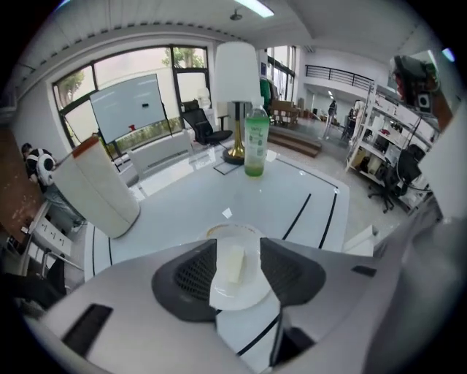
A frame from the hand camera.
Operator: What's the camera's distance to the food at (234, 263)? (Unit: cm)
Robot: 17.0 cm.
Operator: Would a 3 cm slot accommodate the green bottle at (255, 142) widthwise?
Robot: no
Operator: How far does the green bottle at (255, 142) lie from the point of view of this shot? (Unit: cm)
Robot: Looks like 28.3 cm.
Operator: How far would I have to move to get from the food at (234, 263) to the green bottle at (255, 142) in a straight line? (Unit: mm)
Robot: roughly 282 mm
